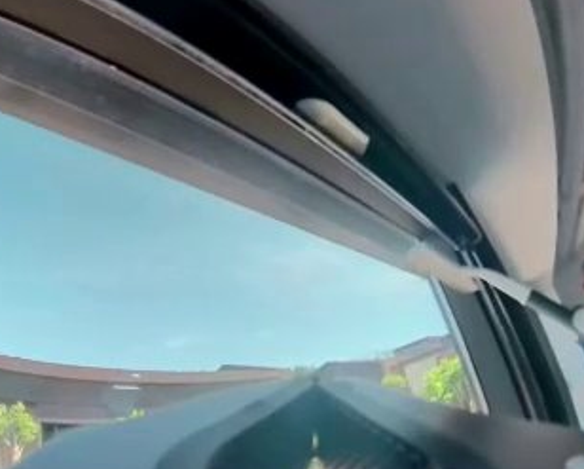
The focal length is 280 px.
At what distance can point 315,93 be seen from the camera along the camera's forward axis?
0.195 m

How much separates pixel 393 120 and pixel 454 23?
0.150 meters

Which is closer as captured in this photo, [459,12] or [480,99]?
[459,12]

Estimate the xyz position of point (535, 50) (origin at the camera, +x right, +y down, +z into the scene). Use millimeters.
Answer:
(351, -273, 296)

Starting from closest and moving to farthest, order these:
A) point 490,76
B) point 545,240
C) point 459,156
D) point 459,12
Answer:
point 459,12 → point 490,76 → point 459,156 → point 545,240

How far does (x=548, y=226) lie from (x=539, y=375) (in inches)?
29.26

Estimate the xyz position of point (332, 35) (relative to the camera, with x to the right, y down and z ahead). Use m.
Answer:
(0.042, -0.213, 0.270)

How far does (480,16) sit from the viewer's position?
0.852ft

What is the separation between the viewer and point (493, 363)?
0.407m

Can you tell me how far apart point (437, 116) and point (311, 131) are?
283 millimetres

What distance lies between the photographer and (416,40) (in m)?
0.284

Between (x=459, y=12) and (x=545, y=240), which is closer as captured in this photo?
(x=459, y=12)

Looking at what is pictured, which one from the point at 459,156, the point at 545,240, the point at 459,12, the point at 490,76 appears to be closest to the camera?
the point at 459,12

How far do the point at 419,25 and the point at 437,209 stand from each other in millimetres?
225

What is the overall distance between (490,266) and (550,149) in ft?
1.028

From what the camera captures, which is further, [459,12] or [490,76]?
[490,76]

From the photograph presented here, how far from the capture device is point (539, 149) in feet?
1.554

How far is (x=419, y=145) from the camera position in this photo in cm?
42.6

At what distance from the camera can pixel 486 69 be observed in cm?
32.2

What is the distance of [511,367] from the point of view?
1.258 ft

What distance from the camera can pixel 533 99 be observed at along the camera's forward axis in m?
0.371

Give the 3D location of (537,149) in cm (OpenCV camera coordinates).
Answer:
(51.3, -18.4, 47.5)

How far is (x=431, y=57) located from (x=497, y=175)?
1.189ft
